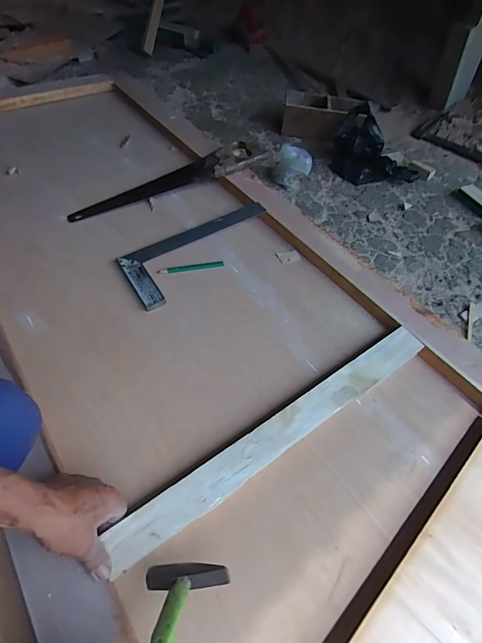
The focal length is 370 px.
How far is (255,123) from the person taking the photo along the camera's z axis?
1.34 meters

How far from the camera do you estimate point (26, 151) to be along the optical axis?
3.533 ft

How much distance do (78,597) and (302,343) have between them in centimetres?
48.2

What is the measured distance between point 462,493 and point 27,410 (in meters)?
0.57

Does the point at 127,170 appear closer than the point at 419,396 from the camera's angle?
No

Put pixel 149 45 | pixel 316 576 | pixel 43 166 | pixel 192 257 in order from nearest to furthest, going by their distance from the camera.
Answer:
1. pixel 316 576
2. pixel 192 257
3. pixel 43 166
4. pixel 149 45

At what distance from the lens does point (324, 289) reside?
0.76m

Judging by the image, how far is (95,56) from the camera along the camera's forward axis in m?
1.61

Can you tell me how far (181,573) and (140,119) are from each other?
1201mm

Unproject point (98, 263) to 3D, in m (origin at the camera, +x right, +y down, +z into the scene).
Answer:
(-0.303, -0.124, 0.786)

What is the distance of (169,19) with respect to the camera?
6.356 feet

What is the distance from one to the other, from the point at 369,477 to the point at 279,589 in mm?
191

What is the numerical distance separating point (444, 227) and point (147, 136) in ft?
2.98

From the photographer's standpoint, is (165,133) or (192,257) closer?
(192,257)

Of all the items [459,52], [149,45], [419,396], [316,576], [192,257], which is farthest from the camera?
[149,45]

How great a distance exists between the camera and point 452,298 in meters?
0.88

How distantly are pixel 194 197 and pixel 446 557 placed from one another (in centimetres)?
84.5

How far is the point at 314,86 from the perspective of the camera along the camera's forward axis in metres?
1.77

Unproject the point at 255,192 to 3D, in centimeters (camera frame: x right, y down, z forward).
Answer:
(3.6, -32.8, 93.8)

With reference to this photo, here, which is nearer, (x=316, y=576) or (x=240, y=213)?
(x=316, y=576)

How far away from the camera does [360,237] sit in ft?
3.30

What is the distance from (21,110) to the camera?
1151mm

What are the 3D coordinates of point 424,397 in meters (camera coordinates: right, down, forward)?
(0.309, 0.128, 0.623)
